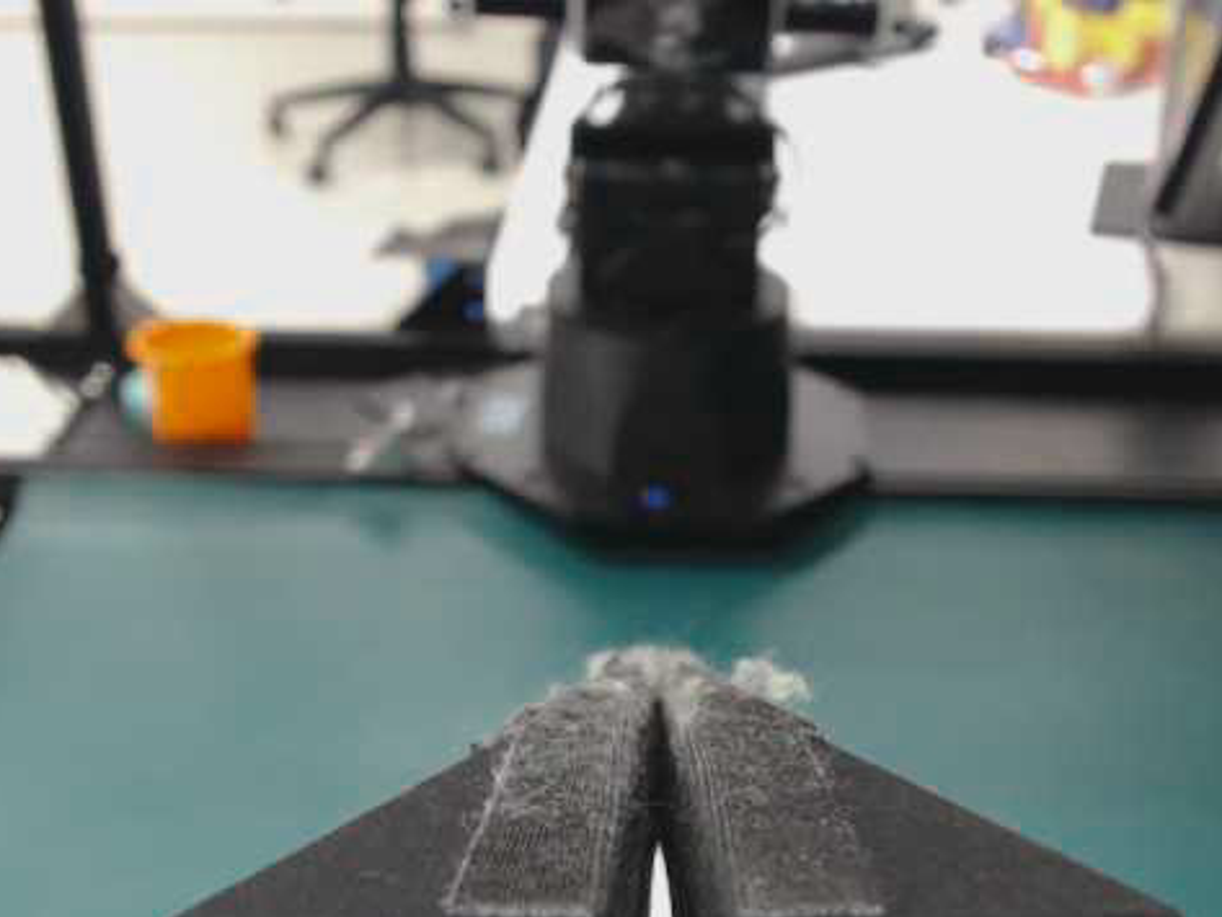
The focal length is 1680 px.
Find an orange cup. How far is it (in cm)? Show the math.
Location: (202, 378)
Endpoints: (186, 446), (189, 319)
Size in pixels = sqrt((189 - 186)^2 + (446 - 319)^2) = 127 px
Actual size ≈ 6.5 cm
Distance from the camera = focal length * actual size / size in pixels = 1680 * 6.5 / 127 = 86.0 cm
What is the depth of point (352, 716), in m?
0.65
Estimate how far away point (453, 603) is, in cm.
72.1
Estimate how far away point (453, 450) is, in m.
0.81
